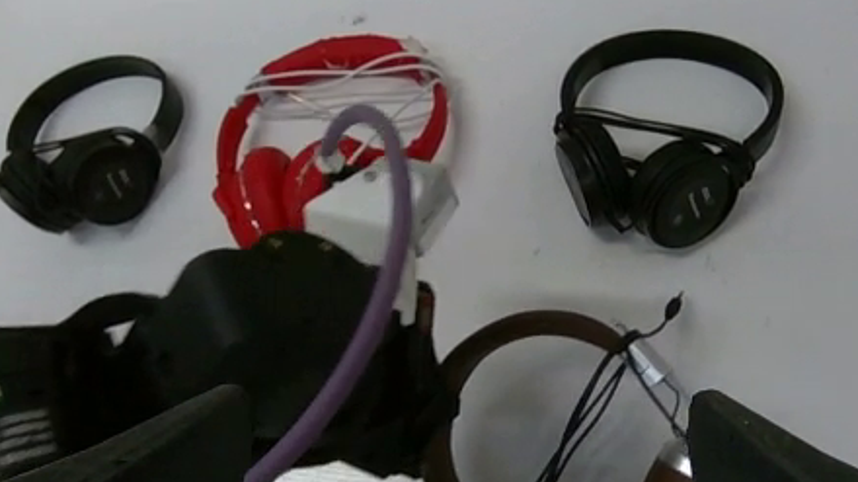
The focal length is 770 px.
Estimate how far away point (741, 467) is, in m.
0.118
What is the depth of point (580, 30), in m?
0.590
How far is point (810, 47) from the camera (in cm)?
54.5
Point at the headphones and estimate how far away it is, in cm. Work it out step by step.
Location: (679, 194)
Opposite edges: (562, 105), (757, 160)
Apparent size = √((757 − 562)² + (160 − 105)²) = 203 px
Real size ≈ 13.4 cm
Distance from the camera = focal length × real size ÷ apparent size = 770 × 13.4 ÷ 203 = 50.8 cm
